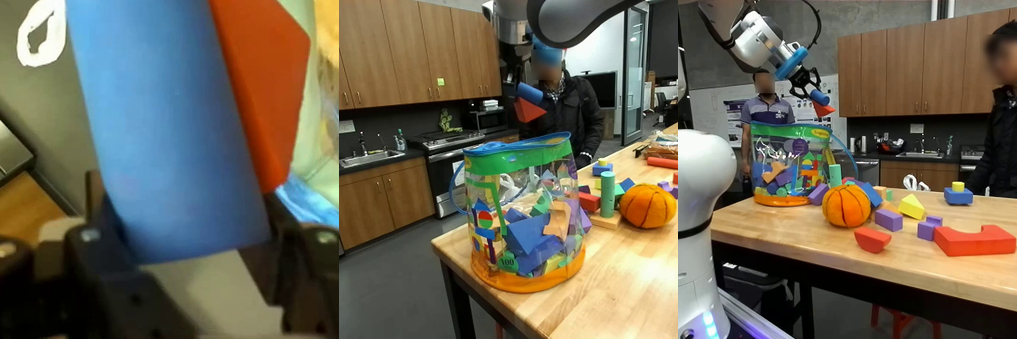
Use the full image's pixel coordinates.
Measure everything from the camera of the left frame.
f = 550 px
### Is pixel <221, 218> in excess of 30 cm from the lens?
No.

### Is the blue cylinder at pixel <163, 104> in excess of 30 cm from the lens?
No.

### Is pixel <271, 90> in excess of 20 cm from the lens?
No.

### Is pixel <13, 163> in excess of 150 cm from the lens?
Yes.

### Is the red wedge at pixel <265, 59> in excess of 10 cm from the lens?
Yes.

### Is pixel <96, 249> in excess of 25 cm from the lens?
No.

